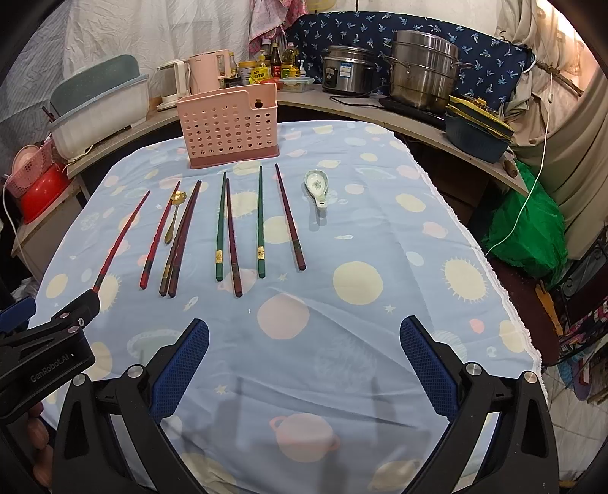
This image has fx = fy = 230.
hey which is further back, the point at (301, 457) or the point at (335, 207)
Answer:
point at (335, 207)
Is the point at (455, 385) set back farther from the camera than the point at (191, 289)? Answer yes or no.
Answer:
no
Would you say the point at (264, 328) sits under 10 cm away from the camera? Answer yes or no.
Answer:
no
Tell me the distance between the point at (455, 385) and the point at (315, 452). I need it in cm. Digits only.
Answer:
13.1
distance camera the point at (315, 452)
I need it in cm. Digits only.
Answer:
12.9
